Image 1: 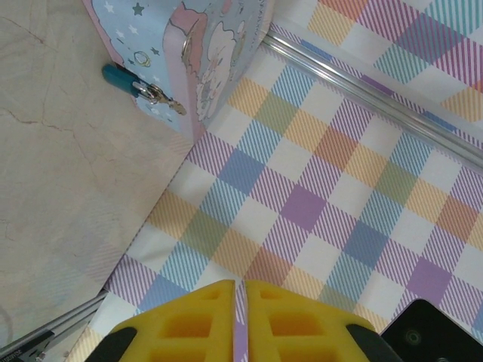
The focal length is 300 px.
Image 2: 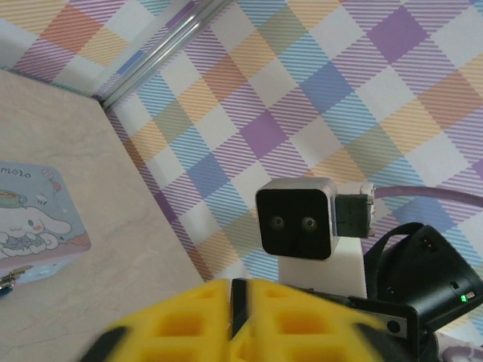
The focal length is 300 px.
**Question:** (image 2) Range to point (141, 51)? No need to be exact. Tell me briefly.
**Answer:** Depth: 30 inches.

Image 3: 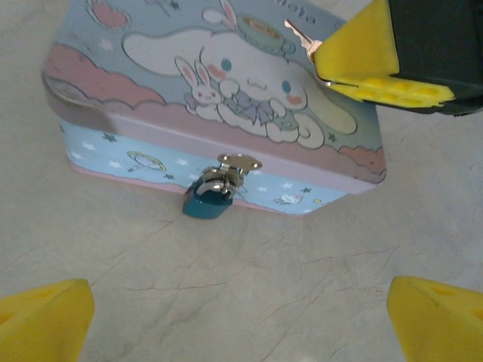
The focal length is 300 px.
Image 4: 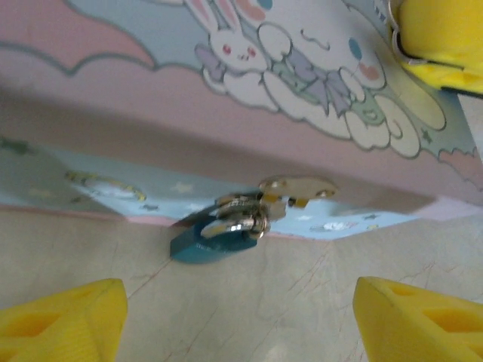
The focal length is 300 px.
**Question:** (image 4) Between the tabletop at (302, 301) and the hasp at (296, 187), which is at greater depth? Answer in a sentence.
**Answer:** The tabletop lies farther out.

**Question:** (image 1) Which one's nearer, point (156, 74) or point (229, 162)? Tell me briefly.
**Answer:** Going with point (156, 74).

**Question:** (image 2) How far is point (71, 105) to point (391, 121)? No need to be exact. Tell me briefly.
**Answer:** 28 inches

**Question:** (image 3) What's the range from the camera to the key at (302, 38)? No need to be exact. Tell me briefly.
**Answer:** Roughly 7 inches from the viewpoint.

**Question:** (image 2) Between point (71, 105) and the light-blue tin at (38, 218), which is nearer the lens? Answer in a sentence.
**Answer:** It's the light-blue tin at (38, 218).

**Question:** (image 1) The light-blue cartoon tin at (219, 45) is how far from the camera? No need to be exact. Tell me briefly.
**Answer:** 8 inches or so.

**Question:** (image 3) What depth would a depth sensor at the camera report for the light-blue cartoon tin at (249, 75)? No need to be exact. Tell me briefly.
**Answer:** About 6 inches from the camera.

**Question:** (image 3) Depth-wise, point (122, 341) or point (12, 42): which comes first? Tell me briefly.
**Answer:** Point (122, 341).

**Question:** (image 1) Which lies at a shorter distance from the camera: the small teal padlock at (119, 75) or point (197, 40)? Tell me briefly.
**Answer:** Closer: point (197, 40)

